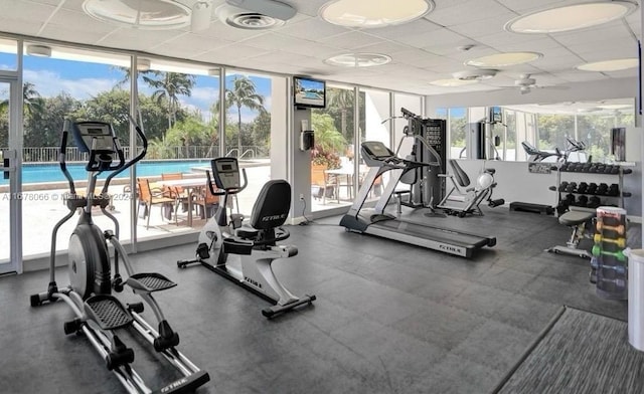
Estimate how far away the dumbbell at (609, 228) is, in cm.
382.4
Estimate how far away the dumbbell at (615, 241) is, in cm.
384.7
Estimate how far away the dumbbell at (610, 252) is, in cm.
382.8
